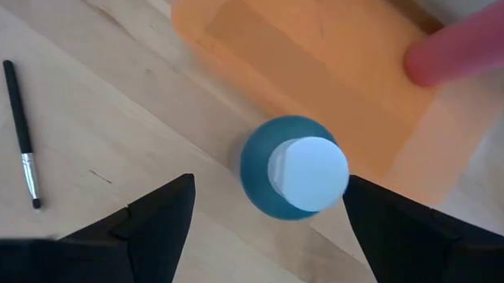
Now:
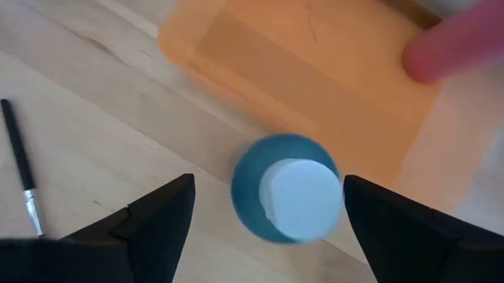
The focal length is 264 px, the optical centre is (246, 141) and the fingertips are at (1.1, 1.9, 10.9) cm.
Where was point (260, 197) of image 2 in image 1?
[269, 175]
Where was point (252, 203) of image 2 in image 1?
[260, 180]
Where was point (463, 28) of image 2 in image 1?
[464, 35]
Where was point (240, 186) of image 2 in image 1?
[246, 165]
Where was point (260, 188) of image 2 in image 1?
[269, 167]
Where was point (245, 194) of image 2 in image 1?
[252, 173]
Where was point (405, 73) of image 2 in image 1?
[405, 75]
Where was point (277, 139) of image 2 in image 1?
[284, 121]
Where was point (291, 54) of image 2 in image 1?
[298, 45]
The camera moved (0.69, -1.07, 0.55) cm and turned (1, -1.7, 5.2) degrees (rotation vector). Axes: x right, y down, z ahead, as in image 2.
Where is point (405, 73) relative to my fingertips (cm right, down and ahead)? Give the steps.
Match in image 1: (405, 75)
Lens distortion: small
Without the rotation = (405, 75) rotated by (-1, 1.7, -5.2) degrees = (408, 64)
Disparity in y = 64 - 73 = -9 px, too small to triangulate
Estimated depth: about 26.6 cm
Right of the camera: about 16.2 cm
Down from the camera: about -6.9 cm
Offset = (right, down, depth) - fingertips = (16.2, -6.9, 26.6) - (1.1, 1.9, 10.9) = (15.1, -8.8, 15.7) cm
Between the fingers? no
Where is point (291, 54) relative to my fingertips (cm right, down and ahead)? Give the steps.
Match in image 1: (298, 45)
Lens distortion: small
Without the rotation = (298, 45) rotated by (-1, 1.7, -5.2) degrees = (297, 45)
Disparity in y = 45 - 54 = -9 px, too small to triangulate
Estimated depth: about 25.8 cm
Right of the camera = (x - centre x) * depth / focal length = (291 - 246) * 25.8 / 264 = 4.4 cm
Down from the camera = (y - centre y) * depth / focal length = (54 - 141) * 25.8 / 264 = -8.5 cm
Offset = (right, down, depth) - fingertips = (4.4, -8.5, 25.8) - (1.1, 1.9, 10.9) = (3.3, -10.4, 14.9) cm
Between the fingers? no
